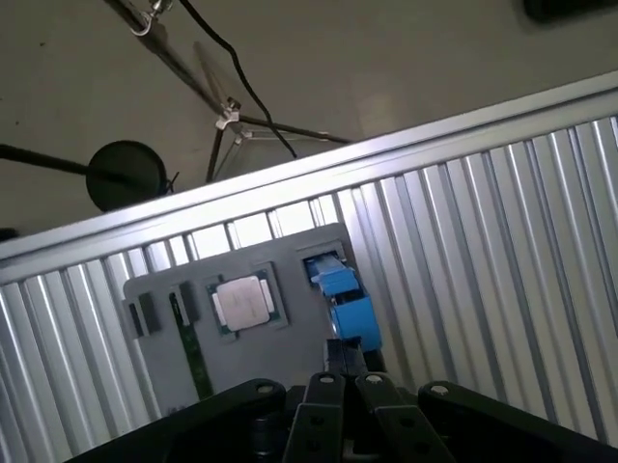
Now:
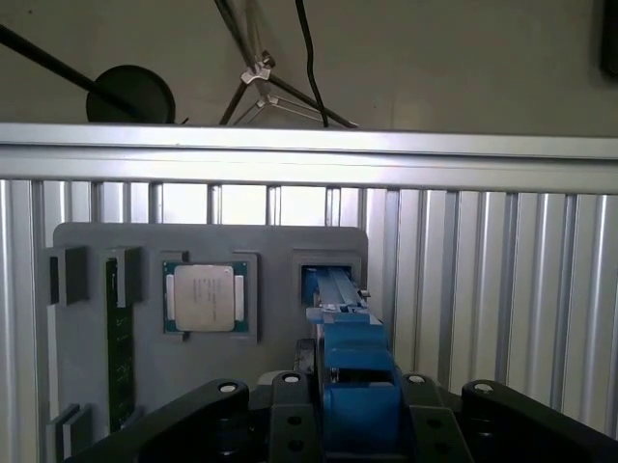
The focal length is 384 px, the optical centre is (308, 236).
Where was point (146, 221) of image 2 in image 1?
[187, 261]
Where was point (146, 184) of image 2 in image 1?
[179, 237]
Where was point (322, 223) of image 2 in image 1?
[312, 225]
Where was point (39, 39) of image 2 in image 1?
[32, 143]
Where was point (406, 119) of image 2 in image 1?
[369, 114]
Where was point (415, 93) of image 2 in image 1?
[370, 89]
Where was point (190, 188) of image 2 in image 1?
[212, 229]
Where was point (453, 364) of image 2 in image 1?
[436, 300]
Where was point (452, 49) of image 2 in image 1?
[391, 42]
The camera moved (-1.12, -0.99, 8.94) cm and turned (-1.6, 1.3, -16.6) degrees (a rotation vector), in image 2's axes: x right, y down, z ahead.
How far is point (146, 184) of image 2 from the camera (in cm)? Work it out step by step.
Match in image 1: (179, 237)
Lens distortion: small
With the camera's turn undone = (179, 237) rotated by (1.6, -1.3, 16.6) degrees = (176, 188)
Parallax in x = 176 − 146 = 30 px
Pixels from centre = 176 − 308 = -132 px
Depth = (focal length × move right − pixels from centre × move ahead) / parallax = (384 × (-1.12) − (-132) × 8.94) / 30 = (-430.08 − (-1180.08)) / 30 = 750 / 30 = 25.0 cm
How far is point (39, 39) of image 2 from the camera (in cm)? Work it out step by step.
Match in image 1: (32, 143)
Lens distortion: small
With the camera's turn undone = (32, 143) rotated by (1.6, -1.3, 16.6) degrees = (57, 52)
Parallax in x = 57 − 39 = 18 px
Pixels from centre = 57 − 308 = -251 px
Depth = (focal length × move right − pixels from centre × move ahead) / parallax = (384 × (-1.12) − (-251) × 8.94) / 18 = (-430.08 − (-2243.94)) / 18 = 1813.86 / 18 = 100.8 cm
